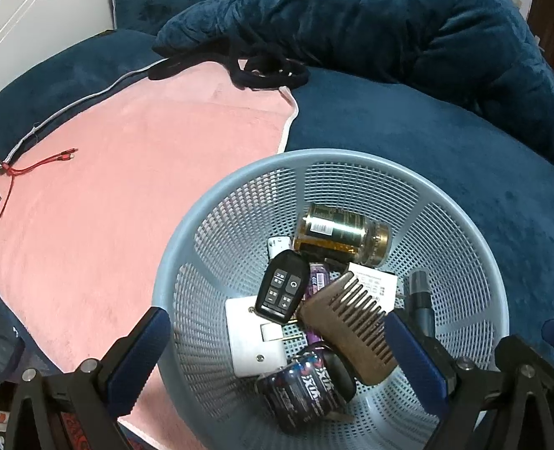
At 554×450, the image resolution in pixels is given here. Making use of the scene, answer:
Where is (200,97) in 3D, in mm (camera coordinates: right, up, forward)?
(-150, 249, 443)

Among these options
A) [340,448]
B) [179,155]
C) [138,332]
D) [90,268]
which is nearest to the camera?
[138,332]

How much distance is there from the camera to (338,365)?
16.9cm

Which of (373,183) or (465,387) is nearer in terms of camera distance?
(465,387)

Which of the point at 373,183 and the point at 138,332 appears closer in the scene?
the point at 138,332

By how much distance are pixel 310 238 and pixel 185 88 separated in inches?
18.40

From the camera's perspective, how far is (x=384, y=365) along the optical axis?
167 mm

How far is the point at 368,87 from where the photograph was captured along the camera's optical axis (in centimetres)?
52.7

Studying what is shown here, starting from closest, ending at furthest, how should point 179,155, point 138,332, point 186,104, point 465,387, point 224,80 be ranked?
point 465,387 → point 138,332 → point 179,155 → point 186,104 → point 224,80

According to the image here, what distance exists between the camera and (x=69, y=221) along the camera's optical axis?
0.807 feet

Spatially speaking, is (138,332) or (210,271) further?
(210,271)

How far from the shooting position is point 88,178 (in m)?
0.289

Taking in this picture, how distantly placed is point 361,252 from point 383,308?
0.166 feet

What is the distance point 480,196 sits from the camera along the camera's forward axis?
31.5 centimetres

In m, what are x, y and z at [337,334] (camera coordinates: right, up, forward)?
(0.046, -0.082, 0.177)

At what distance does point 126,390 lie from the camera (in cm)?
6.1

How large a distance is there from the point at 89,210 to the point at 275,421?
305 mm

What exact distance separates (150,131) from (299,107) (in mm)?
265

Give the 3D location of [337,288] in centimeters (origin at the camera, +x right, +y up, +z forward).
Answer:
(4.6, -4.8, 18.8)

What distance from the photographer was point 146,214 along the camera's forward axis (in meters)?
0.262

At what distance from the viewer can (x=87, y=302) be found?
0.196 m

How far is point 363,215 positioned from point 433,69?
0.581 metres

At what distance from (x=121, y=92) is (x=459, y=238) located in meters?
0.698
